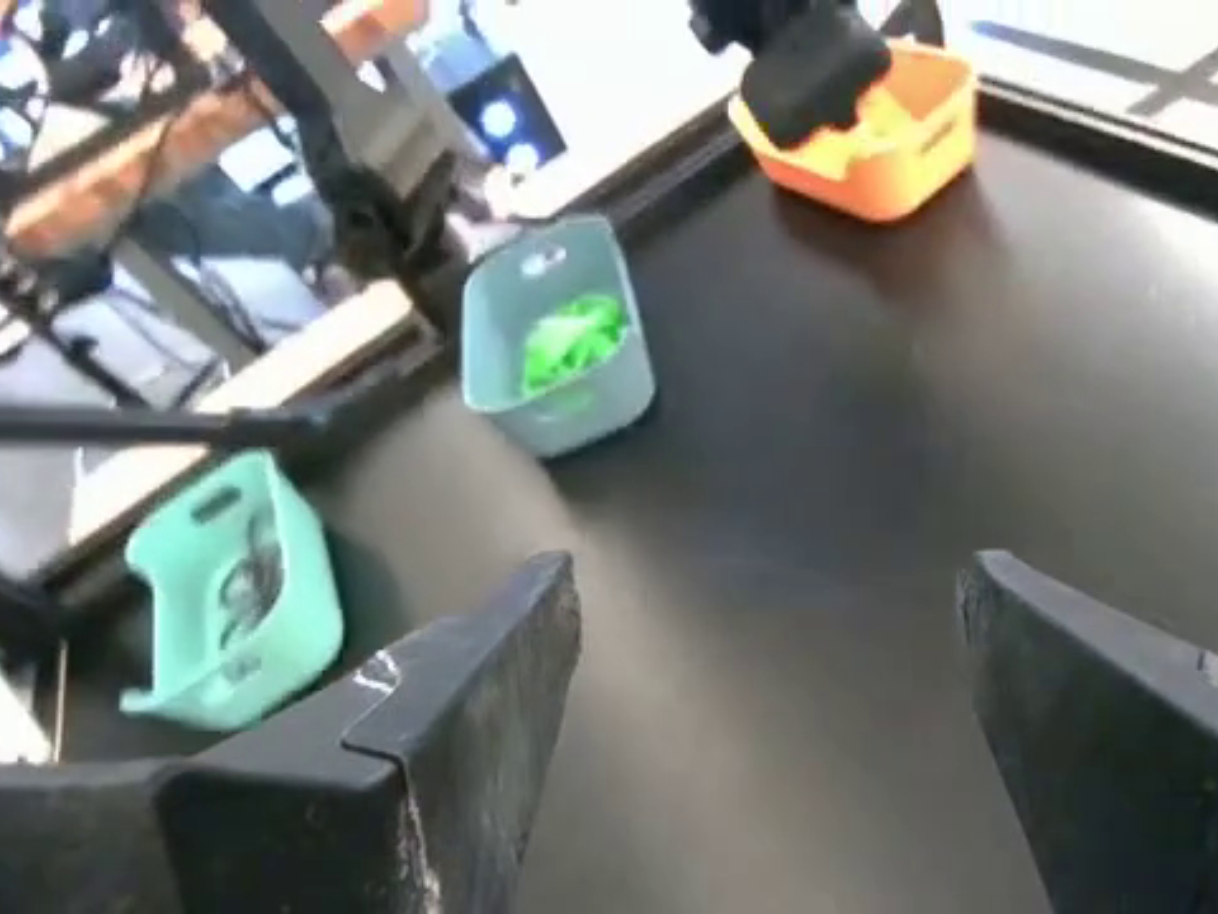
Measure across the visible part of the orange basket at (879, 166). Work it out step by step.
Actual size ≈ 14.3 cm
Edges: (768, 176), (975, 99)
Size in the image = √((975 − 768)² + (176 − 99)²) = 221 px
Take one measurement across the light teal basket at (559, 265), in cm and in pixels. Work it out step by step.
Actual size ≈ 11.2 cm
Edges: (462, 361), (637, 318)
Size in the image = √((637 − 462)² + (361 − 318)²) = 180 px
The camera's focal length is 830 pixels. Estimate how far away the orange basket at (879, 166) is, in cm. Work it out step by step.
Distance = focal length × actual size / size in the image = 830 × 14.3 / 221 = 53.7 cm
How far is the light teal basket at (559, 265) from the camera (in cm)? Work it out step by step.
Distance = focal length × actual size / size in the image = 830 × 11.2 / 180 = 51.6 cm
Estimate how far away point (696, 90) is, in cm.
68.6
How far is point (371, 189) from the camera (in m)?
0.491
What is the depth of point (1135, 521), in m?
0.347
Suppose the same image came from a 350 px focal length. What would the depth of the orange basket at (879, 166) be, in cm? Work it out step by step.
Distance = focal length × actual size / size in the image = 350 × 14.3 / 221 = 22.6 cm
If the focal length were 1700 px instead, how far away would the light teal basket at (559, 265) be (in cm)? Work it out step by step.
Distance = focal length × actual size / size in the image = 1700 × 11.2 / 180 = 105.8 cm
